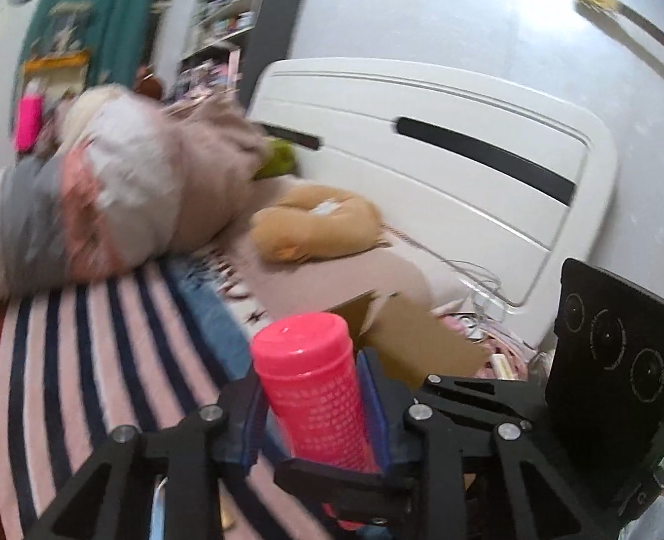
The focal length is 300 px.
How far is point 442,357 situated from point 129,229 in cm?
56.8

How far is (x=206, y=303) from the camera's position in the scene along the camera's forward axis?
1.801ft

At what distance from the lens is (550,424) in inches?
4.42

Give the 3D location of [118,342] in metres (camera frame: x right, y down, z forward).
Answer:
(-0.349, 0.118, 0.396)

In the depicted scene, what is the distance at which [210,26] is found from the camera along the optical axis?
5.227 feet

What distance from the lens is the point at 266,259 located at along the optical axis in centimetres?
62.4

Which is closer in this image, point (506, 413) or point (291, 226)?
point (506, 413)

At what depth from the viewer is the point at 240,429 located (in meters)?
0.077

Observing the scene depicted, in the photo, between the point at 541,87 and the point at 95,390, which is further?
the point at 541,87

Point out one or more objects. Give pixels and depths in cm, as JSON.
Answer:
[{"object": "pink bottle", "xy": [312, 387], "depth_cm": 9.2}, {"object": "striped bed", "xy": [70, 363], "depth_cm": 32.0}]

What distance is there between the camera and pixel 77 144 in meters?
0.450

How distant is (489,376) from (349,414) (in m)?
0.530

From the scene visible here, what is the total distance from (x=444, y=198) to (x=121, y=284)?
78.6cm

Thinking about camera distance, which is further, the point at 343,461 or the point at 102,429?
the point at 102,429

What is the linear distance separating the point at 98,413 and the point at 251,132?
68.2 centimetres

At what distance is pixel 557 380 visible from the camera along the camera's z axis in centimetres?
11.5

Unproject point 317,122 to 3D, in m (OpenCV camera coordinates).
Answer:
(-0.049, -0.546, 1.026)

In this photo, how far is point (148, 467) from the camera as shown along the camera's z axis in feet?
0.202
